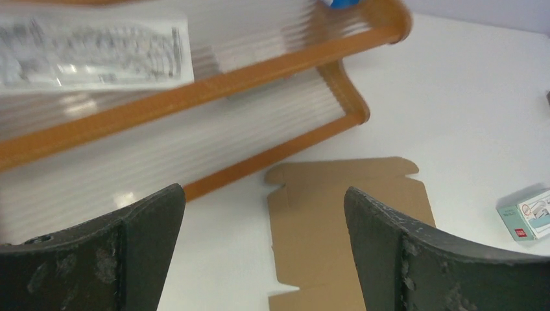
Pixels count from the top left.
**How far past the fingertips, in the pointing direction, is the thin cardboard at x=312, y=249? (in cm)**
5.4

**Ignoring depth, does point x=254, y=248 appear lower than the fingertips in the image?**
yes

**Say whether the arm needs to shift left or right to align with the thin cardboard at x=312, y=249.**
right

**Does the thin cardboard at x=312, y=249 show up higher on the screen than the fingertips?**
no

